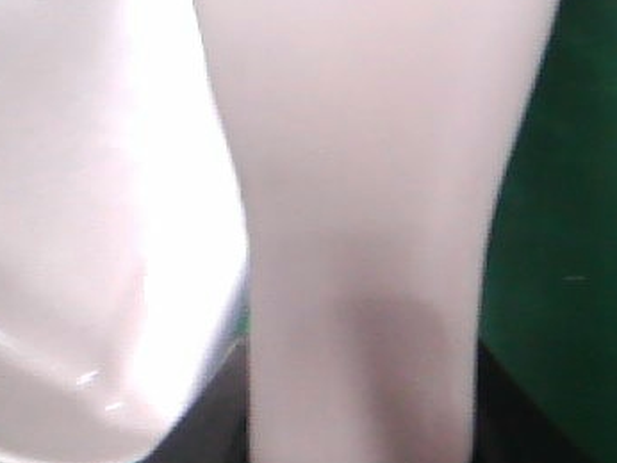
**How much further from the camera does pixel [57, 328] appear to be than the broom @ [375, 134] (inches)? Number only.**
6.1

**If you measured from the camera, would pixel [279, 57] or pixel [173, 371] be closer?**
pixel [279, 57]

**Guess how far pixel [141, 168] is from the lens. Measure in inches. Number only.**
9.6

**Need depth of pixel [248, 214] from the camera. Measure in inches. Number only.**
3.7

